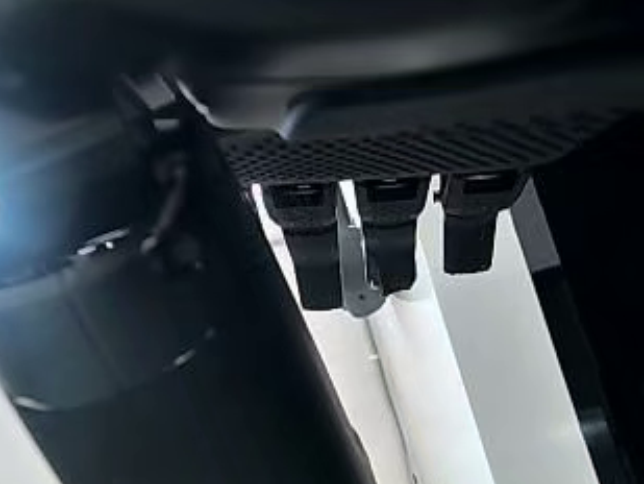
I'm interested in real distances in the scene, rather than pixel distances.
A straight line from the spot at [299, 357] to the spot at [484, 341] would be 21.1 cm long.
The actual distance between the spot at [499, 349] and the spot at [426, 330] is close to 3.9 cm.
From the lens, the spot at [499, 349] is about 25.4 cm away.
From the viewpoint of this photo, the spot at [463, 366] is 25.2 cm away.
